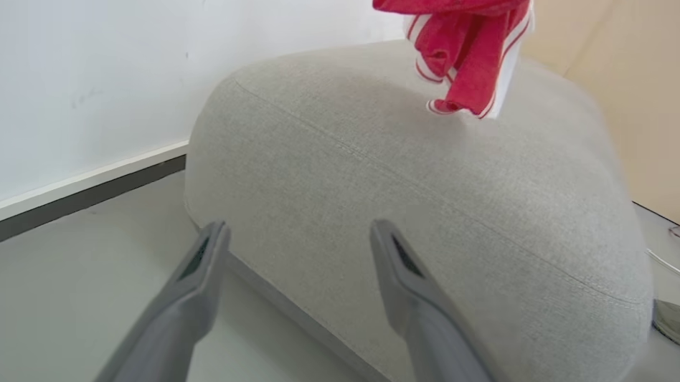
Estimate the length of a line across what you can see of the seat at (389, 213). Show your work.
True size ≈ 53.0 cm
Edges: (185, 172), (645, 265)
Apparent size = √((645 − 185)² + (265 − 172)²) = 469 px
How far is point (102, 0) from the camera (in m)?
0.467
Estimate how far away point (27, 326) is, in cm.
44.6
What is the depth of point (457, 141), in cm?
37.9
